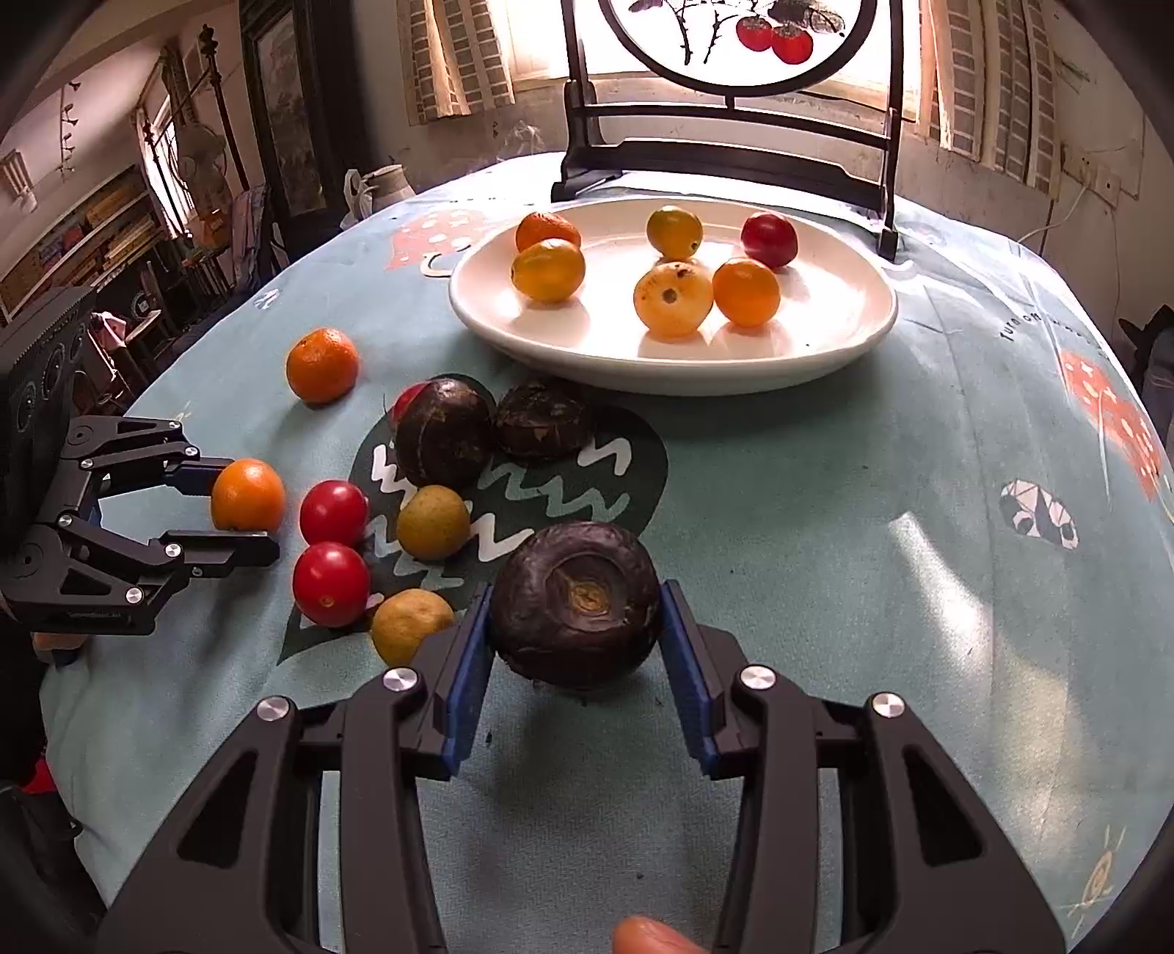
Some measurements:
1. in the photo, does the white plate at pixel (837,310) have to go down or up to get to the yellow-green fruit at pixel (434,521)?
down
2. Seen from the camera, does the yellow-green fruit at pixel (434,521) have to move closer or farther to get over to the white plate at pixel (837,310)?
farther
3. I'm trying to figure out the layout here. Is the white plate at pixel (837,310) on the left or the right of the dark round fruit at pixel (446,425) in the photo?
right
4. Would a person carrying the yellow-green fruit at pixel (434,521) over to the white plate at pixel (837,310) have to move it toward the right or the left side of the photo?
right
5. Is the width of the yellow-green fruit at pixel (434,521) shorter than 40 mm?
yes
